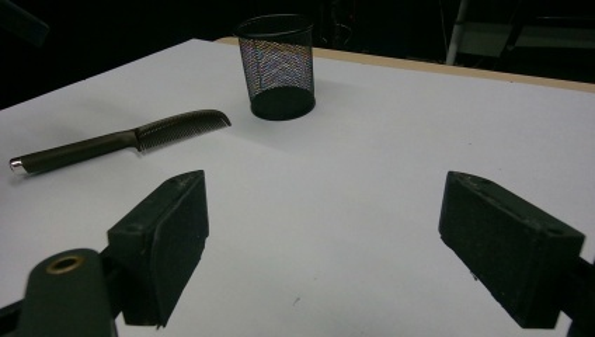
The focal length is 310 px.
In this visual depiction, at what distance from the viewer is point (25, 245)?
24.0 cm

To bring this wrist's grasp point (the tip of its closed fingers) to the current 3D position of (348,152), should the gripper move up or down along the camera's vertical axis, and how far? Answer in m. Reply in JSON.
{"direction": "up", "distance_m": 0.022}

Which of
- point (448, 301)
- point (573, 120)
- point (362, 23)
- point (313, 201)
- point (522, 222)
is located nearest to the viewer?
point (522, 222)

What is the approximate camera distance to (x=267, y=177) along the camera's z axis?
282 mm

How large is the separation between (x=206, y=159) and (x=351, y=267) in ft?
0.603

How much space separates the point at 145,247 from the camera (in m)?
0.063

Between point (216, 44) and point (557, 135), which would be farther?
point (216, 44)

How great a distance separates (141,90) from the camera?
46.2cm

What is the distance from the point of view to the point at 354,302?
0.606 feet

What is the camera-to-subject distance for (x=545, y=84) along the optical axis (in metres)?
0.422

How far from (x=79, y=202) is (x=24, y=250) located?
5.3 centimetres

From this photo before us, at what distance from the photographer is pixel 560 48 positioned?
98.8cm

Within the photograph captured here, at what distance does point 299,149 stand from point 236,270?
0.475ft

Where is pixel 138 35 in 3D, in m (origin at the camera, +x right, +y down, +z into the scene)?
(-0.681, -0.568, 1.302)

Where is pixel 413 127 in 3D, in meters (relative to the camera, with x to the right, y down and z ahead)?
(0.126, -0.044, 0.329)

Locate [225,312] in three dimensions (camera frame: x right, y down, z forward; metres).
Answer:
(-0.044, 0.089, 0.186)

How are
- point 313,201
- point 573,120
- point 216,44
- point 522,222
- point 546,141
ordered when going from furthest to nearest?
point 216,44 → point 573,120 → point 546,141 → point 313,201 → point 522,222

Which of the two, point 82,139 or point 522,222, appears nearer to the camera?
point 522,222

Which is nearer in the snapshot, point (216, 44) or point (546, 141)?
point (546, 141)

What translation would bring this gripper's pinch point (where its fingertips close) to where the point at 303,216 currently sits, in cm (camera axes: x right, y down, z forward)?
(-0.3, 3.2, 13.0)

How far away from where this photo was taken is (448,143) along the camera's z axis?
30.1 cm

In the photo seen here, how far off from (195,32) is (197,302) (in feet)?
5.412

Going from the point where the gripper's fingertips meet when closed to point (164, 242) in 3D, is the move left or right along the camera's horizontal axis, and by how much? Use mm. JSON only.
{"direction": "left", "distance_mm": 39}

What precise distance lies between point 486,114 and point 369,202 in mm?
196

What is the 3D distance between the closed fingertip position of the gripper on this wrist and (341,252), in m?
0.116

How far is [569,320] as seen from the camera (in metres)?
0.168

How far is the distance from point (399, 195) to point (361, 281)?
0.283 ft
